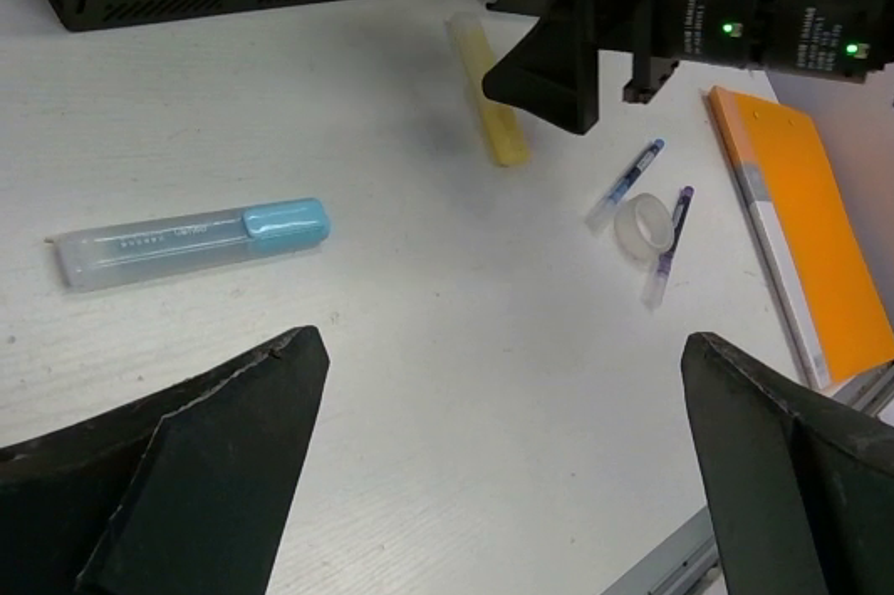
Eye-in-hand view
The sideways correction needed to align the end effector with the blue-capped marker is 0.15 m to the left.
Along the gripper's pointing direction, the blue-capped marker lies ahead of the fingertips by 0.11 m.
